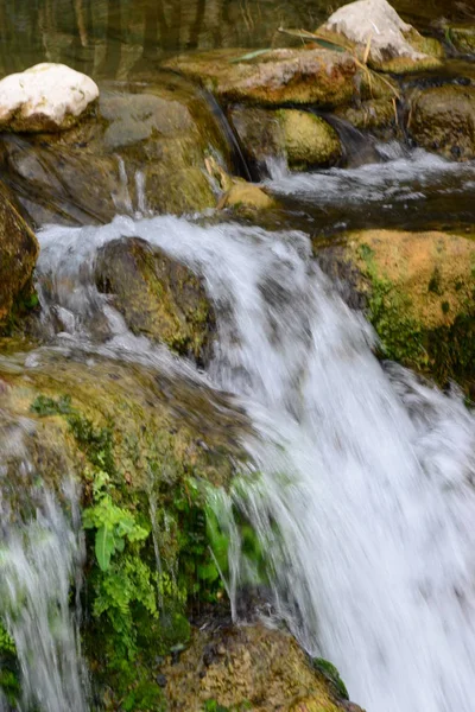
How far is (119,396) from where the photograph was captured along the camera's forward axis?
3.47 m

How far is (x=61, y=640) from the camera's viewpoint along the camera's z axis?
2848 millimetres

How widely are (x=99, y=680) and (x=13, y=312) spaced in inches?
80.6

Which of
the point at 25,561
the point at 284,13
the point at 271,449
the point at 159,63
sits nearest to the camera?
the point at 25,561

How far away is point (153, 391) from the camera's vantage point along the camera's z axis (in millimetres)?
3762

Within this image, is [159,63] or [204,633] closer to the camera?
[204,633]

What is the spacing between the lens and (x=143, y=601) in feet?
9.95

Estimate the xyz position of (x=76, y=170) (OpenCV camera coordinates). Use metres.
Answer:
(-1.16, -1.34, 6.07)

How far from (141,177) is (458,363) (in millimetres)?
2686

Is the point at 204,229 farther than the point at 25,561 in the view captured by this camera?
Yes

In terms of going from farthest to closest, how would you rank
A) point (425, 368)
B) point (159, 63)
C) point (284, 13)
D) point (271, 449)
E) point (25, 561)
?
point (284, 13) → point (159, 63) → point (425, 368) → point (271, 449) → point (25, 561)

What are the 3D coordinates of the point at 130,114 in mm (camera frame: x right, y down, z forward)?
(-853, -1918, 6688)

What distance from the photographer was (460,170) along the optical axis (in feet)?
24.3

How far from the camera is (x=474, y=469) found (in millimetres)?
4609

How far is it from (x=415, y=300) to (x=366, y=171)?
2488mm

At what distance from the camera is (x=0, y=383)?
3270 mm

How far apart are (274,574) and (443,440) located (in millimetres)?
1786

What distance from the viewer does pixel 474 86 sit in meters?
8.37

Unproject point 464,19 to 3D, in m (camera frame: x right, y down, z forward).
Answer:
(2.89, -4.28, 10.70)

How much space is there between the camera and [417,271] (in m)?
5.21

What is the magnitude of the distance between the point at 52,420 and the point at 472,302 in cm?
311

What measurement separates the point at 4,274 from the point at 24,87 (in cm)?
258

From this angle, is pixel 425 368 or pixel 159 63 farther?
pixel 159 63
